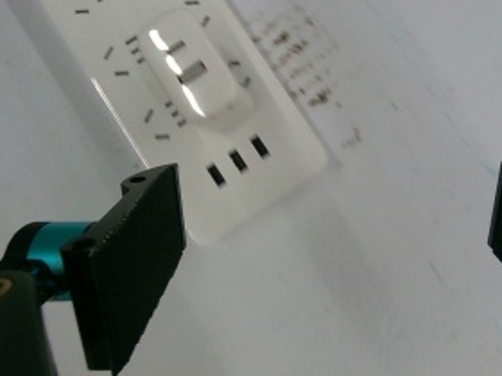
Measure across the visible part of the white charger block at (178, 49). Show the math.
Real size ≈ 8.6 cm
Endpoints: (104, 99), (233, 13)
Size in pixels = √((233 - 104)² + (99 - 13)²) = 155 px
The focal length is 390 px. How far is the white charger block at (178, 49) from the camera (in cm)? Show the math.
Depth = focal length · real size / size in pixels = 390 · 8.6 / 155 = 21.6 cm
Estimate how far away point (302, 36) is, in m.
0.249
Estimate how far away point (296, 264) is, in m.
0.236
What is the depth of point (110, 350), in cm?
6.8
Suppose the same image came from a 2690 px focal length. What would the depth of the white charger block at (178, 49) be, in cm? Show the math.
Depth = focal length · real size / size in pixels = 2690 · 8.6 / 155 = 149.3 cm
